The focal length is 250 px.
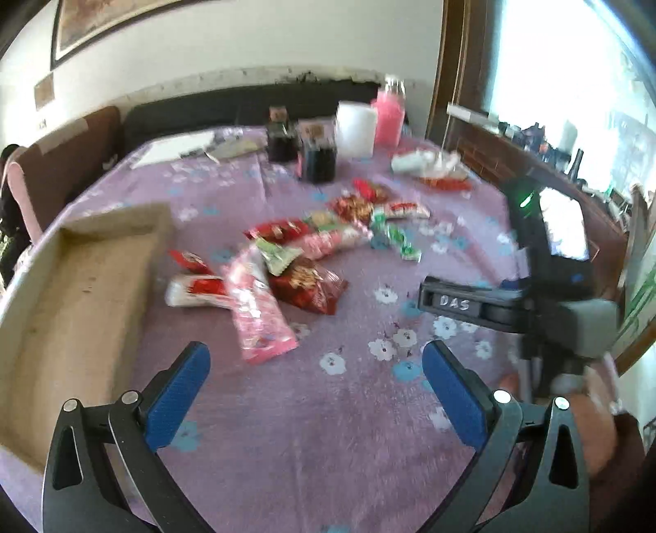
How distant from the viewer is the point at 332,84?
4.130 ft

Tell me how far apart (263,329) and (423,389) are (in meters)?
0.124

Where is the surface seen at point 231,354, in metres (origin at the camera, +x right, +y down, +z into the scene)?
(-0.062, 0.062, 0.172)

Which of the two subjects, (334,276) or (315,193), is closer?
(334,276)

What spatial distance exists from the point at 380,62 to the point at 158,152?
159.6 cm

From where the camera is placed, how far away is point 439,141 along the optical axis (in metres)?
1.390

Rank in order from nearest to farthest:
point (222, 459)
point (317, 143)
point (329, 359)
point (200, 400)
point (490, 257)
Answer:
point (222, 459)
point (200, 400)
point (329, 359)
point (490, 257)
point (317, 143)

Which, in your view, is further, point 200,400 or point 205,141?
point 205,141

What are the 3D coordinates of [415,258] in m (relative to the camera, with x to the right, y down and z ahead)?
(0.108, -0.012, 0.258)

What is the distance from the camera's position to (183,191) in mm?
348

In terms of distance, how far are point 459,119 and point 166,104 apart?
1.759 meters

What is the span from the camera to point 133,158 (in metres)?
0.490

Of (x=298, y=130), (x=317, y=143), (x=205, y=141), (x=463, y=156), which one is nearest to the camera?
(x=317, y=143)

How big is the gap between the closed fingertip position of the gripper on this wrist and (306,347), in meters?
0.057

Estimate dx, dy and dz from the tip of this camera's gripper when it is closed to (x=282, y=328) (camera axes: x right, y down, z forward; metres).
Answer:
(-0.023, 0.005, 0.038)

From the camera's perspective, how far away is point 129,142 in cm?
113.5

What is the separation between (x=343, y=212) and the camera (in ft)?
0.960

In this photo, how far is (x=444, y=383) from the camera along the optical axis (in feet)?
0.277

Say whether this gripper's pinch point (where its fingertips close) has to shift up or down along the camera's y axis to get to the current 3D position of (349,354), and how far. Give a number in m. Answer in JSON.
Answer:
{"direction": "down", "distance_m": 0.029}

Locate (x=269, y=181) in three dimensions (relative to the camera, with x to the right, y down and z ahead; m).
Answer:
(-0.072, -0.136, 0.370)

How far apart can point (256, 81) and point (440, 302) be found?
5.713 ft

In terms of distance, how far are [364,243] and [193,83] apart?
68.77 inches

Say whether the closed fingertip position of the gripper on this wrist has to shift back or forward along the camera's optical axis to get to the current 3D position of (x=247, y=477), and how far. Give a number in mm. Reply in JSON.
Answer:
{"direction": "back", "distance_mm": 21}

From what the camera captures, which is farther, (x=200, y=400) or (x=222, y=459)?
(x=200, y=400)

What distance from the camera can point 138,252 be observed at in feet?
0.771

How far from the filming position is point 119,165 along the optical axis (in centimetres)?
45.6

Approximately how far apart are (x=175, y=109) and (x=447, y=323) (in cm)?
171.5
